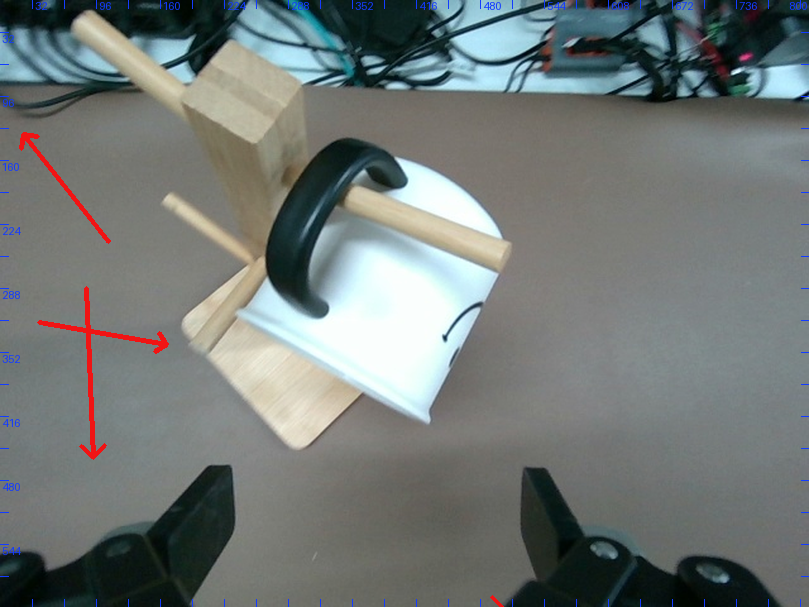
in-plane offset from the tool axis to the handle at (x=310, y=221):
left by 1.9 centimetres, up by 8.9 centimetres
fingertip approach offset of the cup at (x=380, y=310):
2.0 centimetres
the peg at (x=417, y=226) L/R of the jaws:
right
